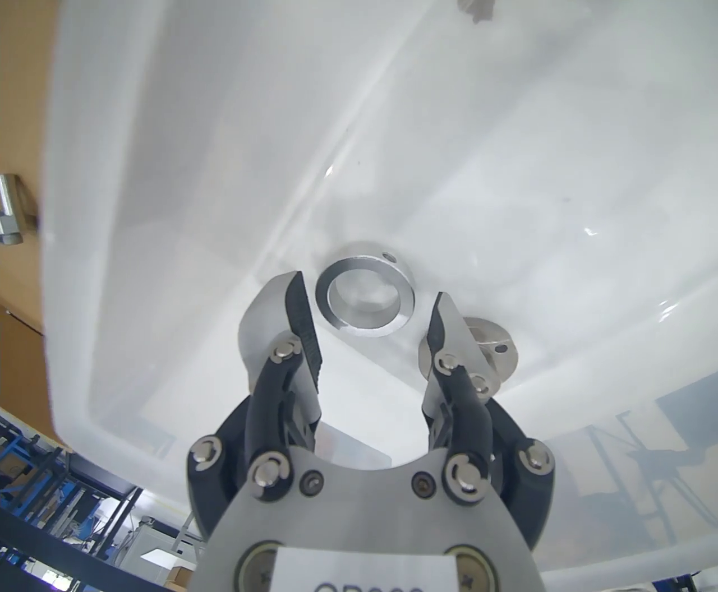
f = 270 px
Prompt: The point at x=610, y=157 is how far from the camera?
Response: approx. 9 cm

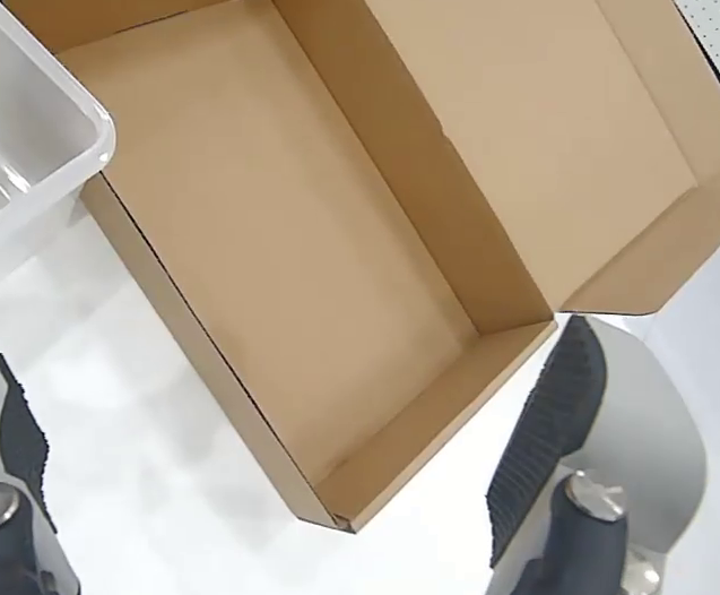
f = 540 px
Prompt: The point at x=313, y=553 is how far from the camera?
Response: approx. 32 cm

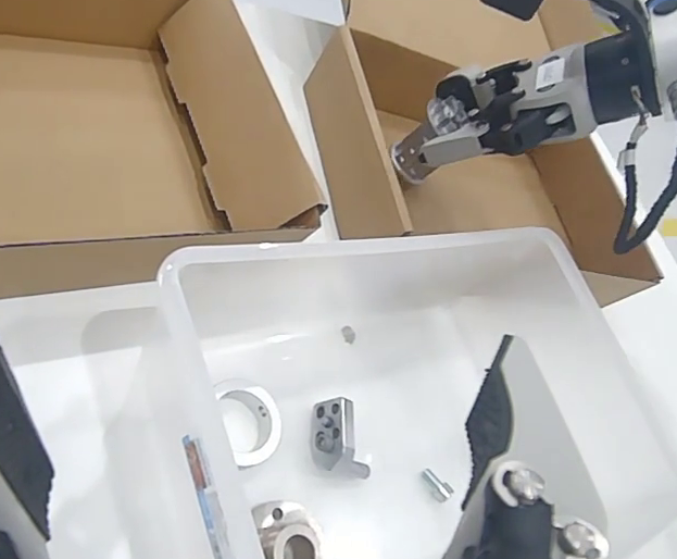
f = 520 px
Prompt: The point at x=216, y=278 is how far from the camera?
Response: approx. 25 cm

